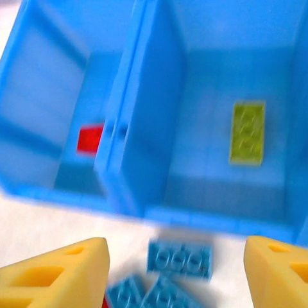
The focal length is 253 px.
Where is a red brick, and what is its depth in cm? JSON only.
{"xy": [90, 138], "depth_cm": 30.4}
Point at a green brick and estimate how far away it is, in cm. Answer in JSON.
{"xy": [248, 133], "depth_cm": 25.9}
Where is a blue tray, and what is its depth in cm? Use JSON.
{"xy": [156, 127], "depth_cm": 24.5}
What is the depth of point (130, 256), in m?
0.280
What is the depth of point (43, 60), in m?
0.296
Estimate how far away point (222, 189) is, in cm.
27.2
